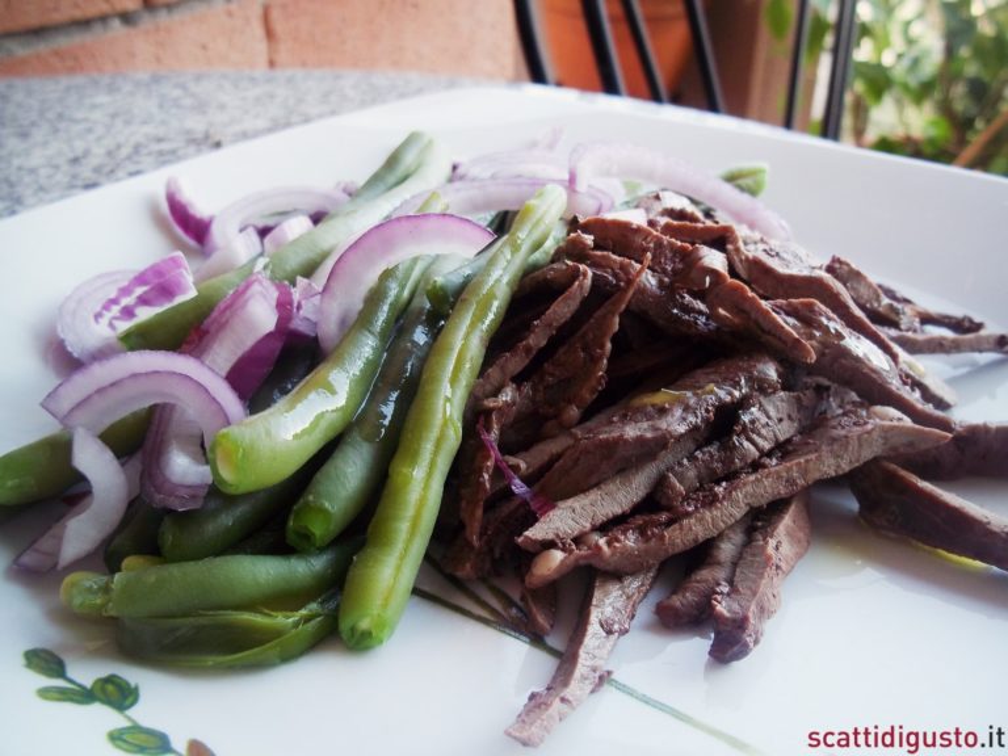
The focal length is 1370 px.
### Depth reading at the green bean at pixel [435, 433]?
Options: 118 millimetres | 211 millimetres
211 millimetres

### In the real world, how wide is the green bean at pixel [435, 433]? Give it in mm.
9 millimetres

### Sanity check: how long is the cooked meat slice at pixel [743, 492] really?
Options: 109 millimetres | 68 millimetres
68 millimetres

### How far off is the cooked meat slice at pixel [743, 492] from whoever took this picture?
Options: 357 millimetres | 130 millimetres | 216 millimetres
216 millimetres

